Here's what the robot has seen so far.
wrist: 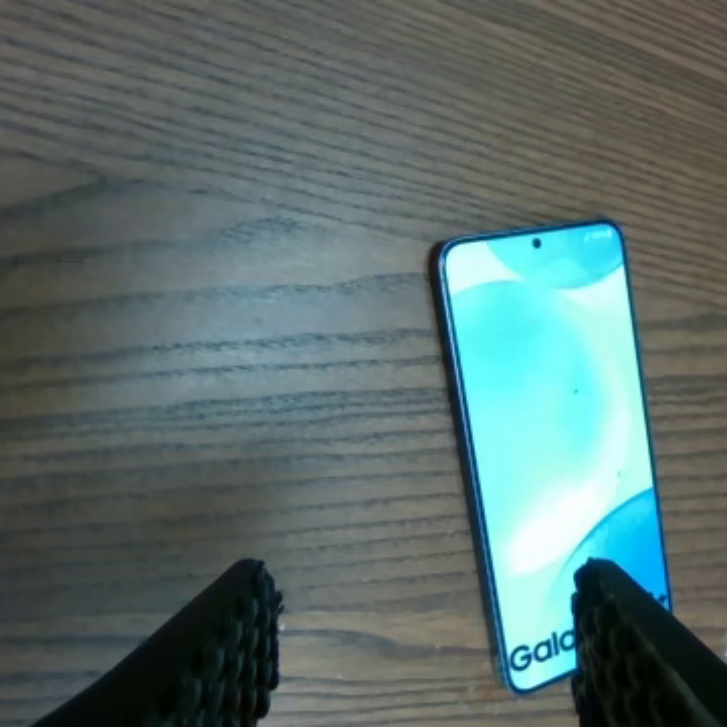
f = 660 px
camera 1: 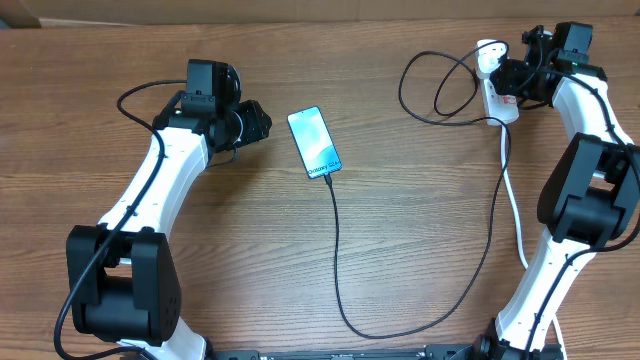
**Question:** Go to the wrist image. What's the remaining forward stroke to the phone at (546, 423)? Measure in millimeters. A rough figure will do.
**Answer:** I'd say 126 mm.

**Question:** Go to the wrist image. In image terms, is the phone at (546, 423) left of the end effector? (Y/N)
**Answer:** N

